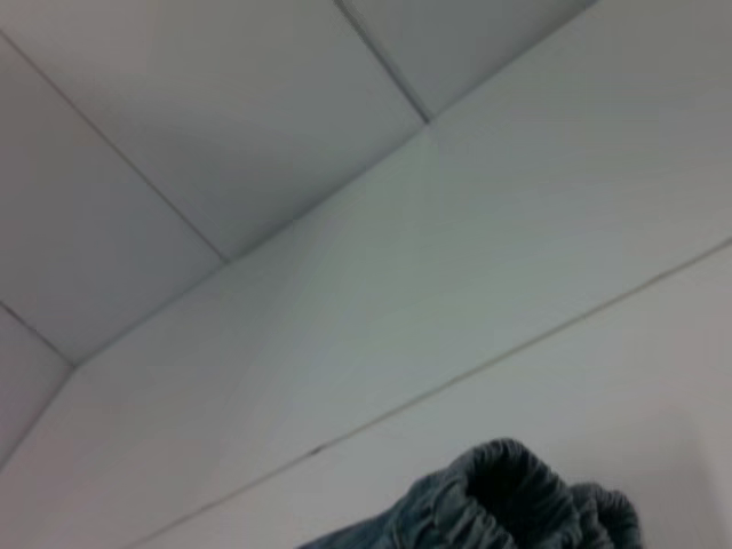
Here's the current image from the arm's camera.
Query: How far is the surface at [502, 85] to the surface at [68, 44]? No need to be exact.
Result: It's about 55 centimetres.
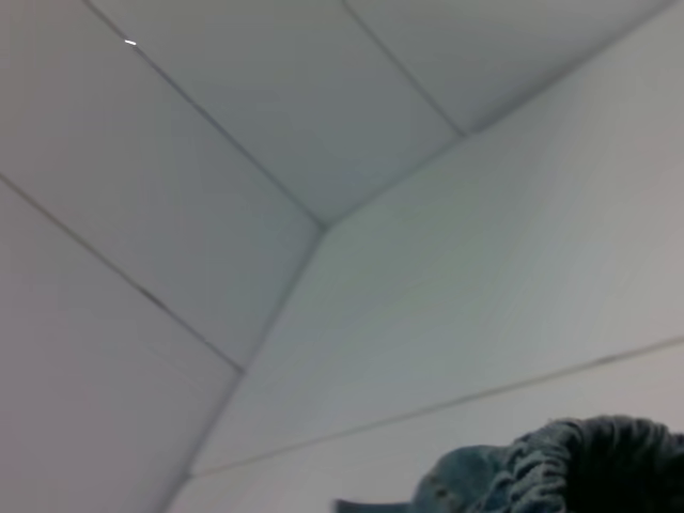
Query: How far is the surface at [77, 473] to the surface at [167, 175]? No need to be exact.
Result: It's about 49 centimetres.
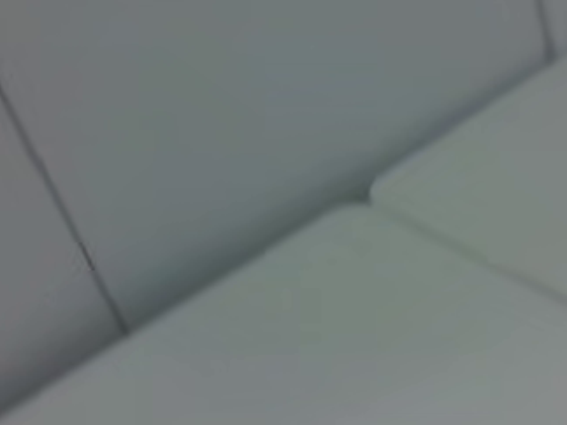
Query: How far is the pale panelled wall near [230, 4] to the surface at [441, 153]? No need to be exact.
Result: It's about 19 centimetres.
